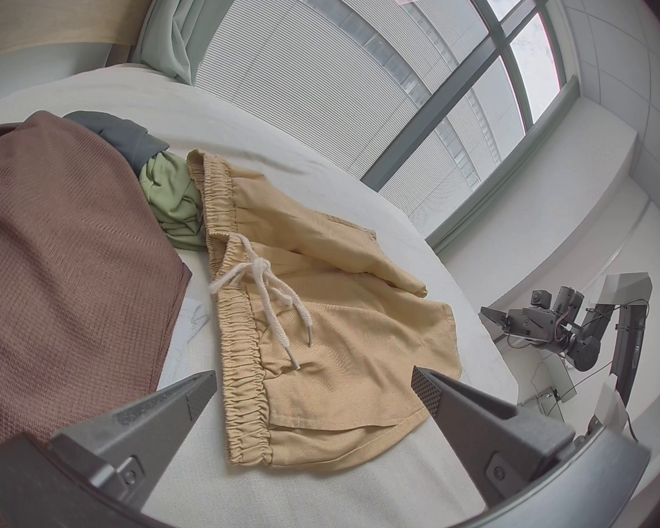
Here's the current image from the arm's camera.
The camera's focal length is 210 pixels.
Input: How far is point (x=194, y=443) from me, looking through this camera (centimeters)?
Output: 8.7 cm
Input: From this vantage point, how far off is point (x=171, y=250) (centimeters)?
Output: 15.5 cm
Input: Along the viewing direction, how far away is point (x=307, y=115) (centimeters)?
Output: 102.3 cm
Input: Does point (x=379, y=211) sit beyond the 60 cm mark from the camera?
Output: yep
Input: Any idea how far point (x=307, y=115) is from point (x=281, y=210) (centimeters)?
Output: 112.7 cm
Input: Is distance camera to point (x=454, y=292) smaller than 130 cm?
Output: yep
